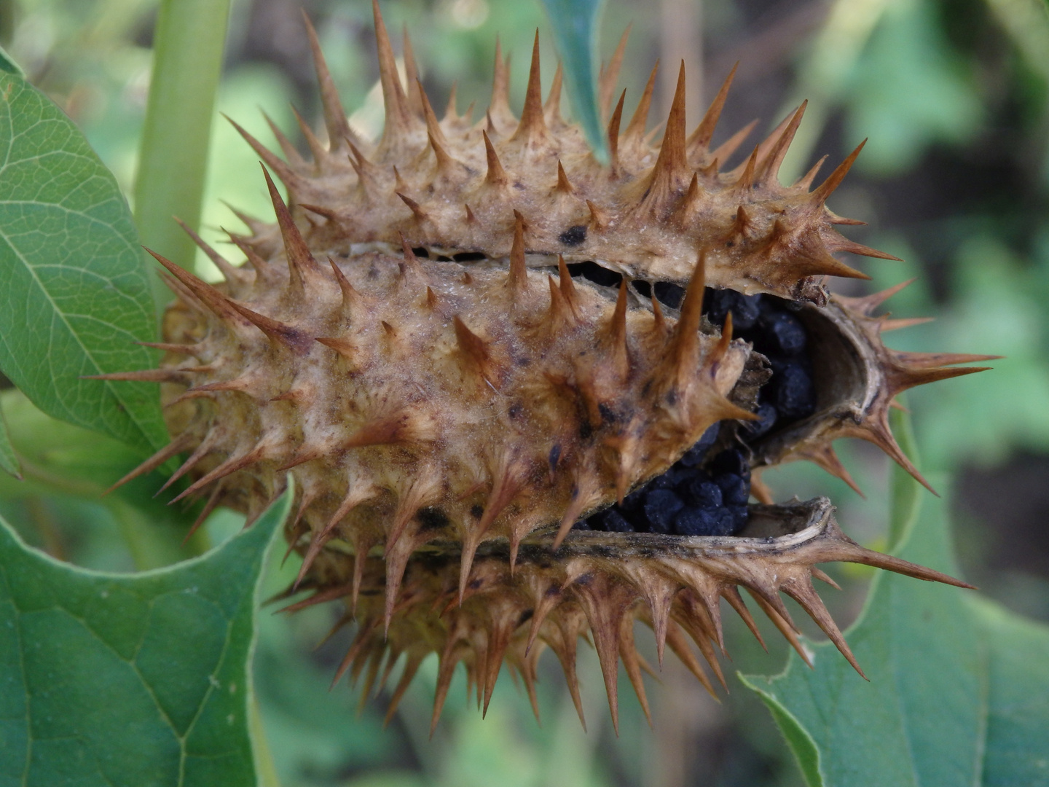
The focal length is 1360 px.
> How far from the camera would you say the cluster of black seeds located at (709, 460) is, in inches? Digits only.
3.3
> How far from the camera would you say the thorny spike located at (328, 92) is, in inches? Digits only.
3.5
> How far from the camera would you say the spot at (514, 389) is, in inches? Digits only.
2.9
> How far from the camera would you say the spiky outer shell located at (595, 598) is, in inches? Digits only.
3.1
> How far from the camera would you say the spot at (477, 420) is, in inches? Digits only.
2.9
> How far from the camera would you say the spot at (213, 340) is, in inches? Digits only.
3.2
